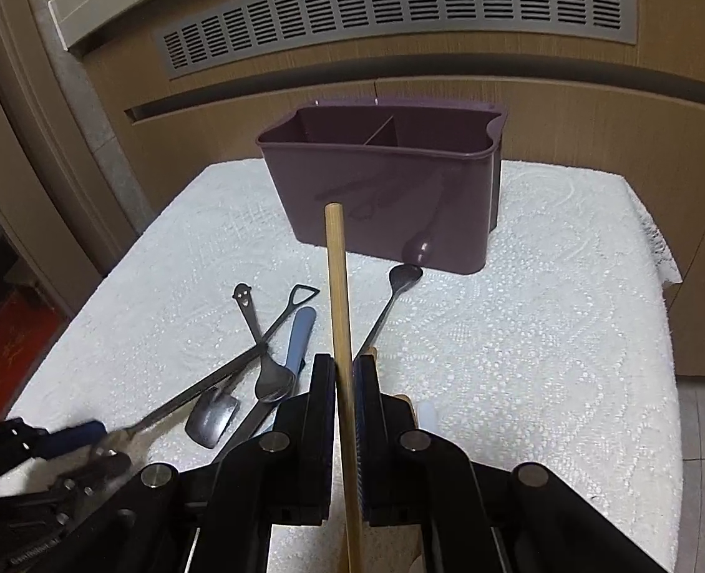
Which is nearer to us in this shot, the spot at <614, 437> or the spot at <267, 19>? spot at <614, 437>
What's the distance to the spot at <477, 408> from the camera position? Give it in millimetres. 213
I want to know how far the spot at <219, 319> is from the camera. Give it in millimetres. 306
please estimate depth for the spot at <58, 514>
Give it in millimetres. 133
